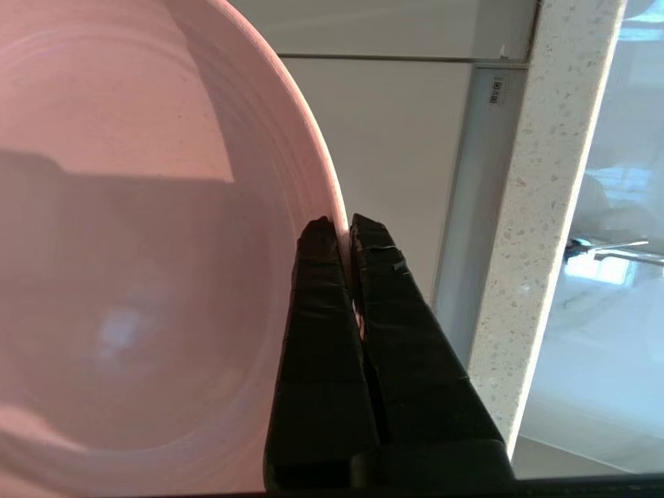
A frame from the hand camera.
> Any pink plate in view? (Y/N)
Y
